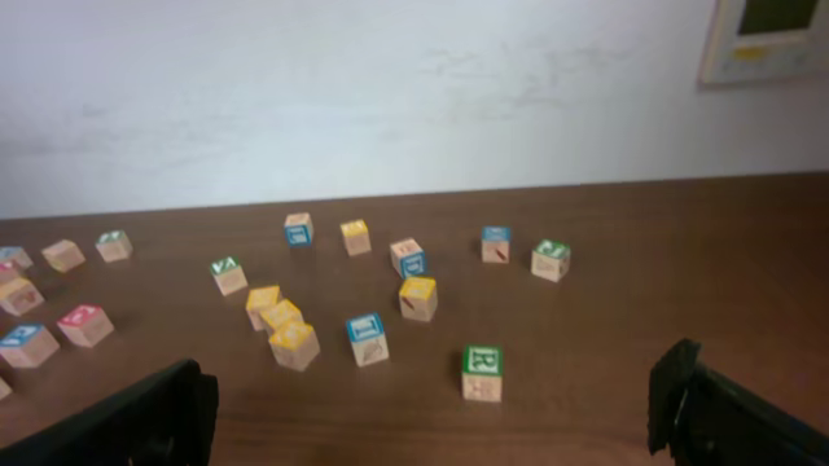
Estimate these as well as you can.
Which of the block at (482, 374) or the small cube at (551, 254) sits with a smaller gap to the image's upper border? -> the small cube
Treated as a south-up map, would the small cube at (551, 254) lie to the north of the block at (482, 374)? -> no
